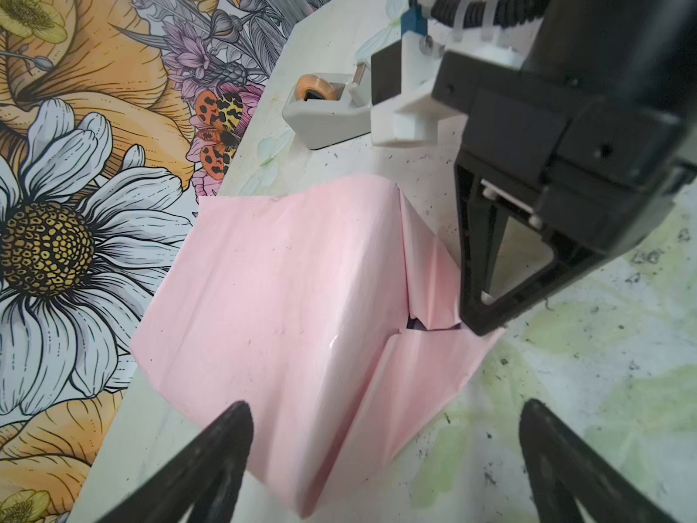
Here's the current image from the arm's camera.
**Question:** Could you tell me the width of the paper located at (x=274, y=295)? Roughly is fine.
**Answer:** 6in

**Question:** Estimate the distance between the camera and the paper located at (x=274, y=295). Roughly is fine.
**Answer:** 6in

